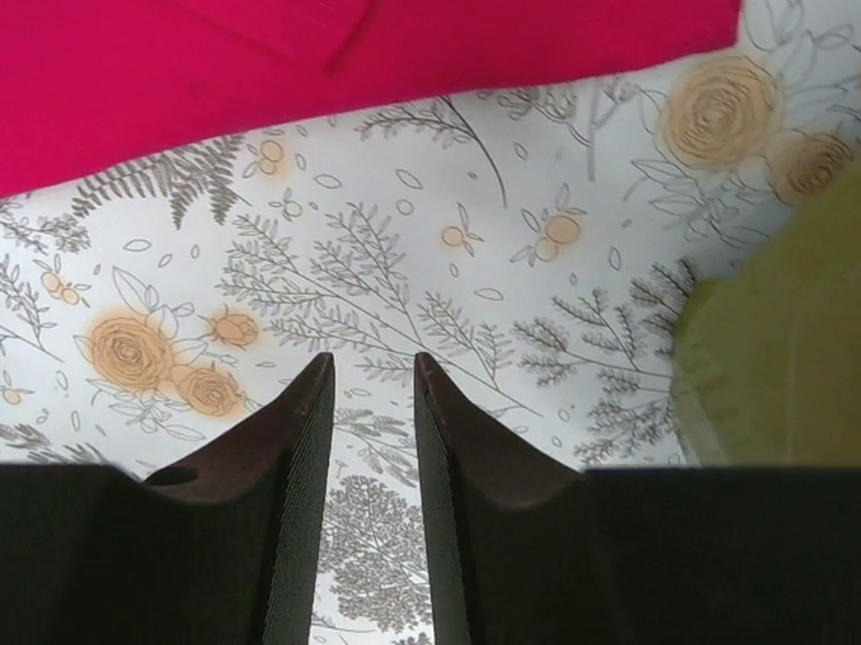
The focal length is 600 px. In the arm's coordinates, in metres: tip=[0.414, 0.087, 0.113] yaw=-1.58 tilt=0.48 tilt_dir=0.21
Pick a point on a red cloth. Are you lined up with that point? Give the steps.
Red cloth: at (67, 49)
Where the gripper would land: (404, 240)
Offset right in the image ≈ -0.126 m
Offset up in the image ≈ 0.072 m
Image right, in the arm's axes = (cos(yaw), sin(yaw)) = (cos(-1.58), sin(-1.58)) = (-0.009, -1.000)
Image up, in the arm's axes = (-sin(yaw), cos(yaw)) = (1.000, -0.009)
Move = offset right × image right + offset up × image up = -0.126 × (-0.009, -1.000) + 0.072 × (1.000, -0.009) = (0.073, 0.125) m
Target = tip + move = (0.414, 0.087) + (0.073, 0.125) = (0.487, 0.212) m
Length of the move = √(0.073² + 0.125²) = 0.145 m
Lined up (within 0.02 m)? 0.145 ≥ 0.02, so no
